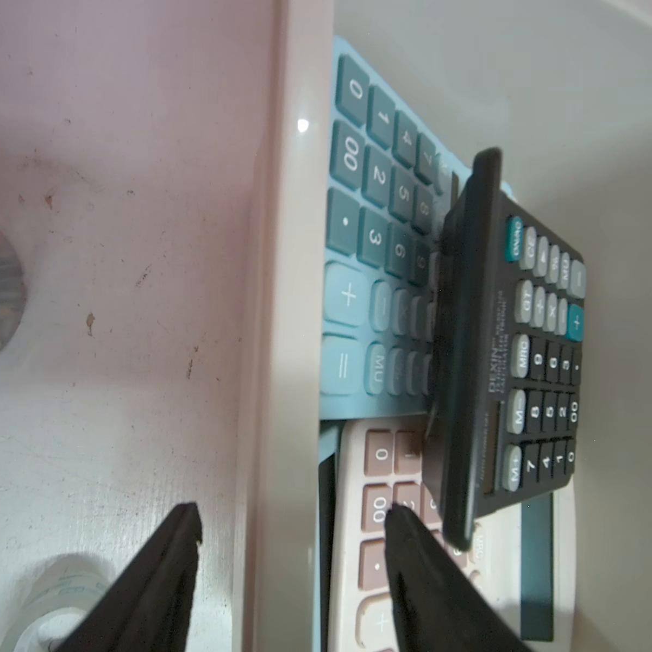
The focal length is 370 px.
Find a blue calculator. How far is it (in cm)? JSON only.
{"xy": [397, 177], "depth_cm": 13.8}
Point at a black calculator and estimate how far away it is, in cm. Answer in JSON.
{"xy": [499, 458], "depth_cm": 14.1}
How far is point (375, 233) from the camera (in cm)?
12.9
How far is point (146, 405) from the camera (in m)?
0.199
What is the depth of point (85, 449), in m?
0.188
